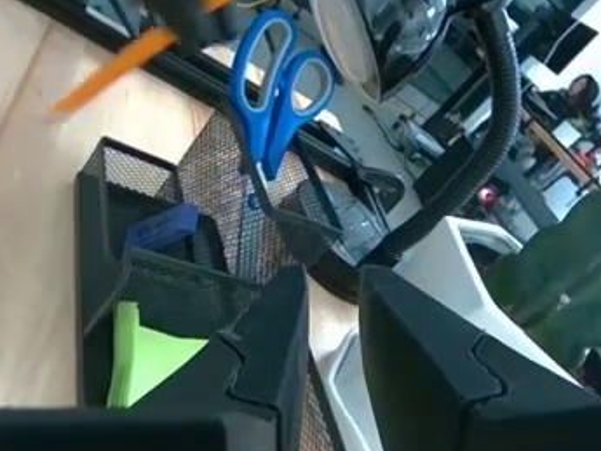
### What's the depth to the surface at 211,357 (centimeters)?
Depth: 6.9 centimeters.

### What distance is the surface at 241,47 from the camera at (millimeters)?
330 millimeters, roughly.

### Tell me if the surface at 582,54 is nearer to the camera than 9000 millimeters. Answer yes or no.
yes

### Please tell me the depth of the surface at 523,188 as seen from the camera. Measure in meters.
It's about 3.358 meters away.

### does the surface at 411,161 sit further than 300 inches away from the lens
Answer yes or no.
no

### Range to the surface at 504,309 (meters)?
Somewhere near 0.308 meters.

